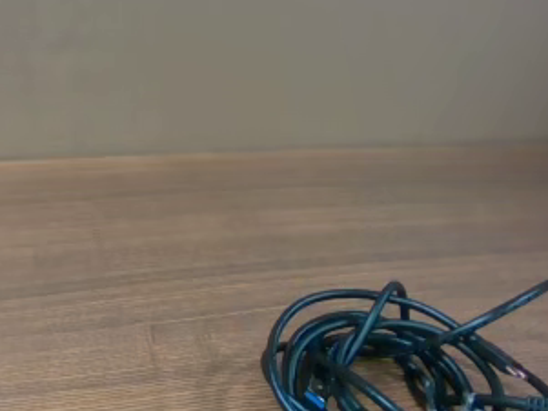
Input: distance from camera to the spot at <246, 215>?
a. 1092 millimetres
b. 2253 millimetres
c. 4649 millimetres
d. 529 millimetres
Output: d
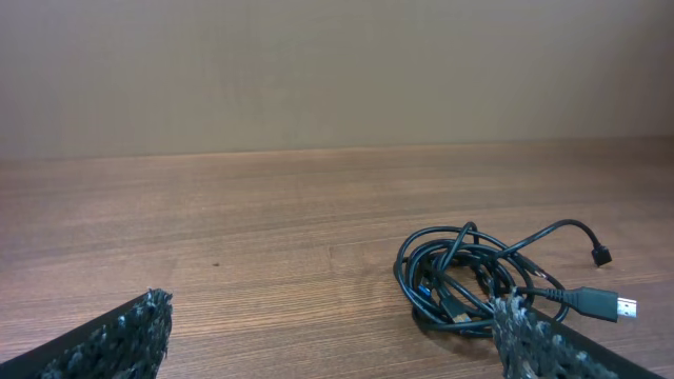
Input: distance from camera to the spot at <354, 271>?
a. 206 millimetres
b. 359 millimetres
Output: b
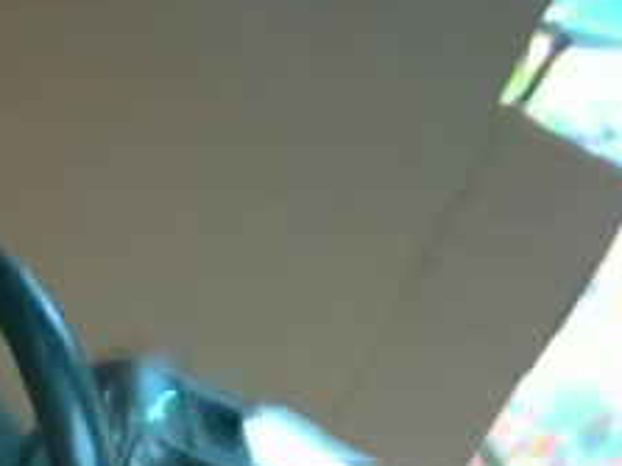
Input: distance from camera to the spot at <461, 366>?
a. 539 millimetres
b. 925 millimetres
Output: b
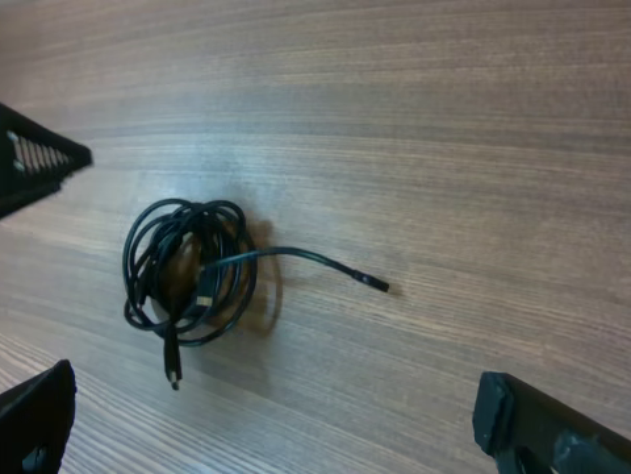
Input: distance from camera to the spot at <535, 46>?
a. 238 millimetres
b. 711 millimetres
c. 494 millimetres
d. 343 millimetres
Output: d
